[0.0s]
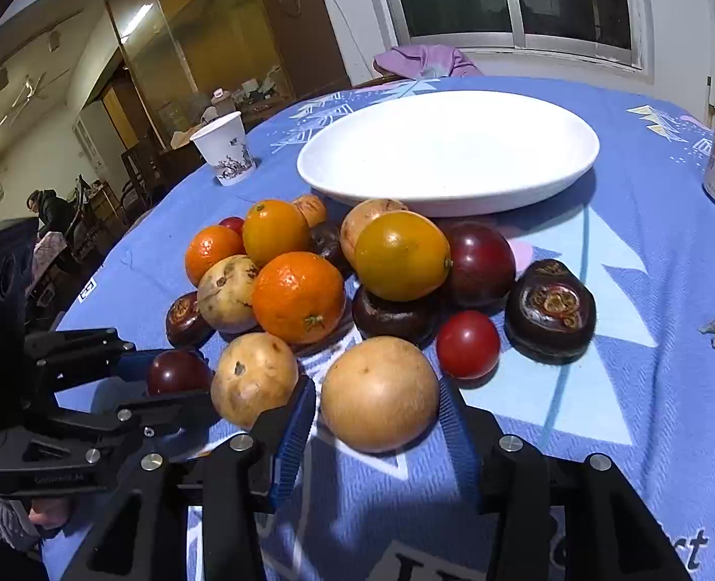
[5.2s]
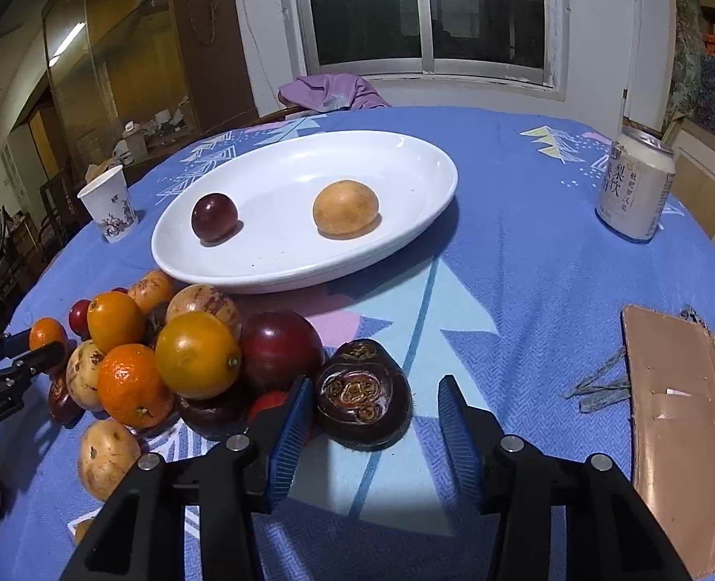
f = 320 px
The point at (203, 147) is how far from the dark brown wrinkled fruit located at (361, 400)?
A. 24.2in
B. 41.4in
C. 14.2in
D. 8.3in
A
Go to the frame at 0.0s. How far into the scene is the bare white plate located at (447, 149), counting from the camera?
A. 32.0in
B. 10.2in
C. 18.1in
B
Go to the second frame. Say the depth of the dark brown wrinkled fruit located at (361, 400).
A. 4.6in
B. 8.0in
A
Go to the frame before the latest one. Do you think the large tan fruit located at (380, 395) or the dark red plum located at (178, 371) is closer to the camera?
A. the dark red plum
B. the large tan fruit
B
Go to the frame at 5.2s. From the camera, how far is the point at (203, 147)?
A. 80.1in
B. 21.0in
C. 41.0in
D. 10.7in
B
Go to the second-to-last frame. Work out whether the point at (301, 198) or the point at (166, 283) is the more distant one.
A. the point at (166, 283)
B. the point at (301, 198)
A
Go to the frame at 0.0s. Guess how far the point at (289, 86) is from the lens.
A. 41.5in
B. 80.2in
A
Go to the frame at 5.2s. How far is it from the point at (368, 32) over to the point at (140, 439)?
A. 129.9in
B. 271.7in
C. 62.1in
C
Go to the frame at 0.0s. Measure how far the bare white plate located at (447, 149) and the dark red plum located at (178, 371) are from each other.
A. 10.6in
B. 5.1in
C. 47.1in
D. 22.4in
A
